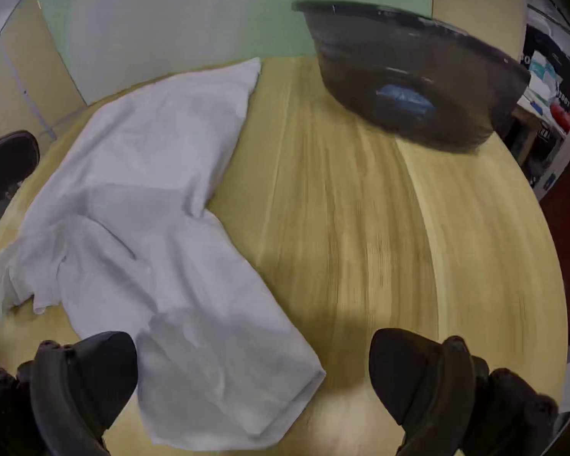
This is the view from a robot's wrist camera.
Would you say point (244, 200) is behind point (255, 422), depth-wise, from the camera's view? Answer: yes
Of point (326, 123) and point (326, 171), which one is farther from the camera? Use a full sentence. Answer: Ranking point (326, 171) and point (326, 123) by depth, the farther comes out as point (326, 123).
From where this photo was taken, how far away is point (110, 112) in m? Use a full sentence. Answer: The camera is separated from point (110, 112) by 0.310 metres.
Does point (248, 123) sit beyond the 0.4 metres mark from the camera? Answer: no
